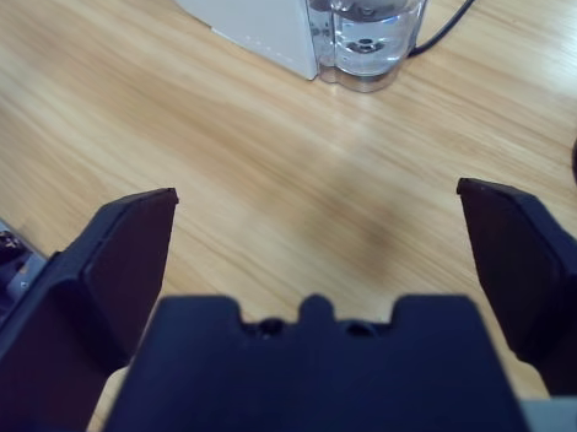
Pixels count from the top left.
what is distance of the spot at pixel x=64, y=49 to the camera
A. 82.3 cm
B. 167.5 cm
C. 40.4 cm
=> C. 40.4 cm
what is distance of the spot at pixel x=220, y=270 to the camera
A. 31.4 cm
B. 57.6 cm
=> A. 31.4 cm
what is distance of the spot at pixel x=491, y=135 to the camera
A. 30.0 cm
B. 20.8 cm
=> A. 30.0 cm
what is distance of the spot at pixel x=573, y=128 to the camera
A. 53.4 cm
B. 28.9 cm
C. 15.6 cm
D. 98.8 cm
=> B. 28.9 cm
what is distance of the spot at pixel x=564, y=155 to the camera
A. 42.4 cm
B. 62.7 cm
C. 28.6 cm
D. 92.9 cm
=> C. 28.6 cm
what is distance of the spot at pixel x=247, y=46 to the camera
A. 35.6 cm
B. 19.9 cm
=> A. 35.6 cm
